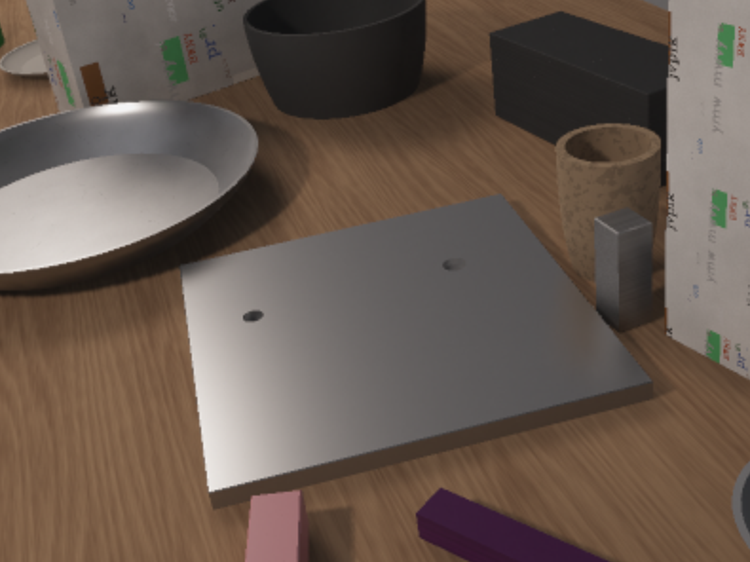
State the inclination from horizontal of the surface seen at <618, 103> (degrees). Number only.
90
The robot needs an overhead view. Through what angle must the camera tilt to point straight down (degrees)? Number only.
59
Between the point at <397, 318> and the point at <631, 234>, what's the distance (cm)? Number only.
12.9
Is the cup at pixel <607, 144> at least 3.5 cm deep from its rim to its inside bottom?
Yes
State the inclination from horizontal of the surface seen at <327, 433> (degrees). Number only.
0
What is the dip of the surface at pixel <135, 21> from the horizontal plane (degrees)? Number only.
90
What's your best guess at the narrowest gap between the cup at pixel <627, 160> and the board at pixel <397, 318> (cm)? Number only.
0.9
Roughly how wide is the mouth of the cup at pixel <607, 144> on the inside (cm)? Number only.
4.5
